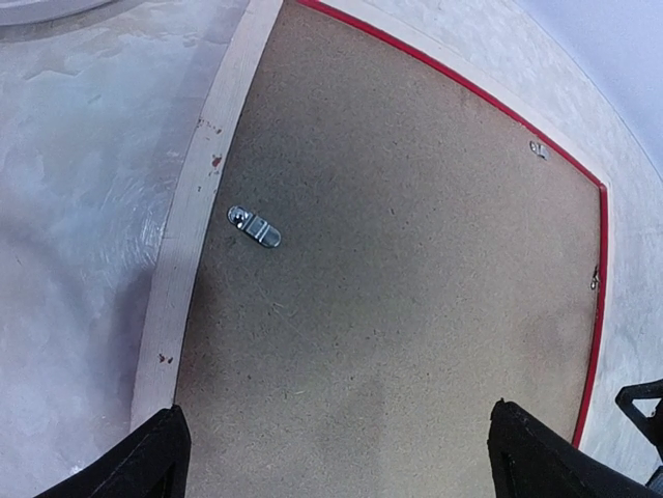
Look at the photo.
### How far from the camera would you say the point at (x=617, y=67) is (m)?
approximately 0.304 m

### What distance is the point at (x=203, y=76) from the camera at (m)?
approximately 0.150 m

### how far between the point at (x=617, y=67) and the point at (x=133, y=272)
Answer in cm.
approximately 50.7 cm

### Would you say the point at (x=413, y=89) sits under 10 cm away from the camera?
nope

